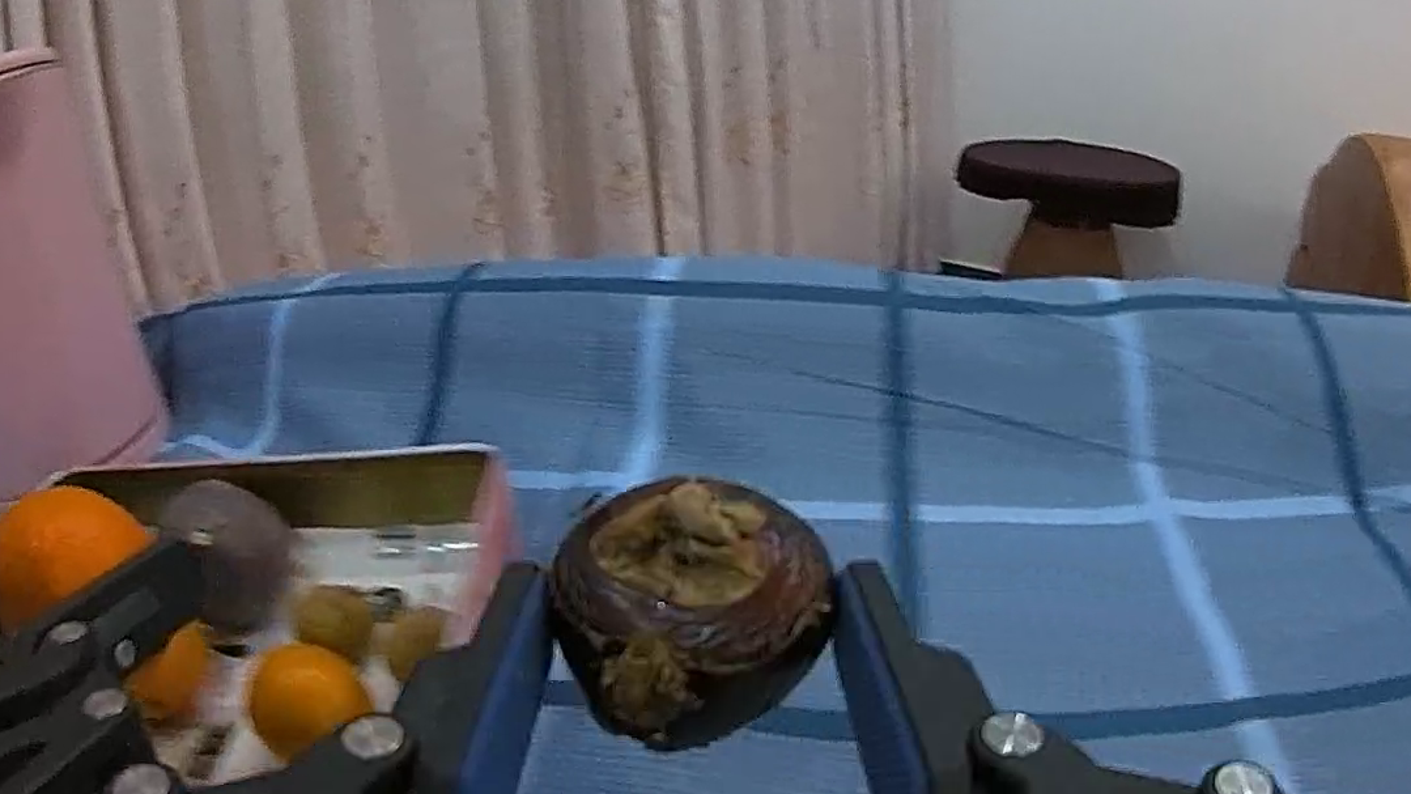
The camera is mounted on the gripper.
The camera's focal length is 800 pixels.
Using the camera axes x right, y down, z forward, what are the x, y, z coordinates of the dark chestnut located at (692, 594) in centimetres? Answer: (0.1, 2.9, 10.9)
